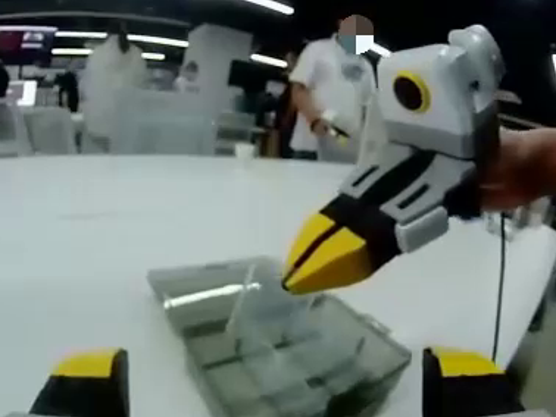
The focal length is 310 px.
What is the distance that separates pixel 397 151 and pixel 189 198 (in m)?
0.564

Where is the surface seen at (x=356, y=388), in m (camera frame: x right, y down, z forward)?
(0.057, 0.129, 0.193)

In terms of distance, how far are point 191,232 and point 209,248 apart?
6.7cm

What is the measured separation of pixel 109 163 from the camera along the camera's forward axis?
909 millimetres

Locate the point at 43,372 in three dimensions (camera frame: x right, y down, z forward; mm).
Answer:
(-201, 139, 183)

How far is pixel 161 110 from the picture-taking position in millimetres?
1182

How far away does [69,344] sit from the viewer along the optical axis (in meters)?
0.225

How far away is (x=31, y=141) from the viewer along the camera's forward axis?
160.4 cm

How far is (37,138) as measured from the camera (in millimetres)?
1608

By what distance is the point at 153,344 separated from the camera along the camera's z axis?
25.9 cm

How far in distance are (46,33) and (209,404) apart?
3.297 meters

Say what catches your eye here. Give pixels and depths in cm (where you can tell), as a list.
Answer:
- clear box (281, 369)
- table (9, 259): 31.3 cm

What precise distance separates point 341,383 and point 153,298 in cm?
22.3

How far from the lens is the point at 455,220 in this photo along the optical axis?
0.914 m

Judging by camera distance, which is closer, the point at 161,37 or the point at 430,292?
the point at 430,292

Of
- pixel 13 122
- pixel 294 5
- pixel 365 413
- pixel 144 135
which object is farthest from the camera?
pixel 294 5

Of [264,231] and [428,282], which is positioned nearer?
[428,282]

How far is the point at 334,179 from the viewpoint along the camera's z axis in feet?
3.906
